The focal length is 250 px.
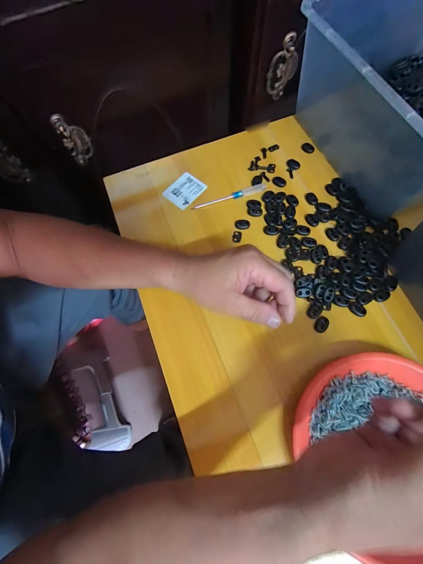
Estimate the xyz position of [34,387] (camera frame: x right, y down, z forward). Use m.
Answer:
(-0.283, 0.169, 0.398)

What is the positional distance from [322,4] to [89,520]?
65.1 cm

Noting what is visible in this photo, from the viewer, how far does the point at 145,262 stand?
0.285 metres

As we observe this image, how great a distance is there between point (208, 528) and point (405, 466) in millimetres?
147

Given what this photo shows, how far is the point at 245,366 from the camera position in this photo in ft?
1.052

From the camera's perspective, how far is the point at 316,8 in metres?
0.347

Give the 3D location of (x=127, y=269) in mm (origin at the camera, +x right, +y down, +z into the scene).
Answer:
(-96, -13, 287)

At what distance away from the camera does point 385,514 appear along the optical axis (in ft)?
0.479

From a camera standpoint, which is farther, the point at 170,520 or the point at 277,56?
the point at 277,56

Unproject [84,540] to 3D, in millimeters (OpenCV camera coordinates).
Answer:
(-109, 221, 211)

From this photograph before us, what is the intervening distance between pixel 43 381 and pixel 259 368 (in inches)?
13.71

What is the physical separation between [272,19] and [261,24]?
0.016 m

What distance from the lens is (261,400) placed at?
0.302 meters

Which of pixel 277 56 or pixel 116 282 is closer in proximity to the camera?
pixel 116 282

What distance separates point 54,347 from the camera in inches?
15.91

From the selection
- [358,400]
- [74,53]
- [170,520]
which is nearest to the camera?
[170,520]

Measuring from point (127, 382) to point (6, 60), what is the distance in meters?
0.745

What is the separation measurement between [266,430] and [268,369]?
0.067 m

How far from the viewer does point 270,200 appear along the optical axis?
399 millimetres

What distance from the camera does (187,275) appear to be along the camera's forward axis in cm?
26.4

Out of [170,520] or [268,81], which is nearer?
[170,520]

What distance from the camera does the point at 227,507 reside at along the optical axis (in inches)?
7.64

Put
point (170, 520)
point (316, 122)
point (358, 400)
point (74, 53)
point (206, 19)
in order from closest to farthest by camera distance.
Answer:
point (170, 520) < point (358, 400) < point (74, 53) < point (206, 19) < point (316, 122)
